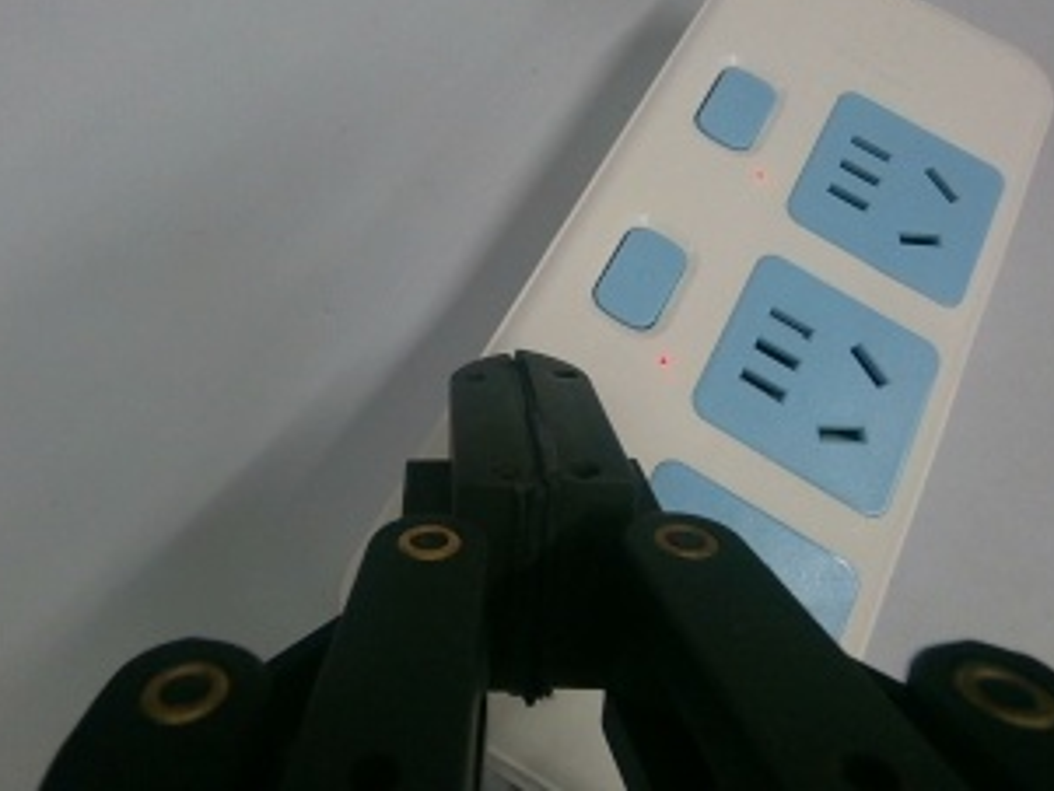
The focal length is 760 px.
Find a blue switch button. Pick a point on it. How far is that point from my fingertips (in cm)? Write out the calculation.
Where the fingertips would meet: pixel (509, 421), depth ≈ 11.4 cm
Blue switch button: pixel (737, 110), depth ≈ 14.0 cm
Ahead = object depth - fingertip depth = 14.0 - 11.4 = 2.6 cm
Right of the fingertips ≈ 4.4 cm
Down from the fingertips ≈ -5.6 cm
Total distance = sqrt(ahead^2 + right^2 + down^2) = sqrt(2.6^2 + 4.4^2 + (-5.6)^2) = 7.6 cm
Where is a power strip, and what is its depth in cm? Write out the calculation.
Pixel: (761, 281)
Edges: (613, 152), (961, 368)
Size in pixels = sqrt((961 - 613)^2 + (368 - 152)^2) = 410 px
Real size ≈ 6.9 cm
Distance from the camera = focal length * real size / size in pixels = 760 * 6.9 / 410 = 12.8 cm
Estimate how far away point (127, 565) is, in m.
0.13
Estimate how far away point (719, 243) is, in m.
0.13
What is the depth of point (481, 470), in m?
0.08
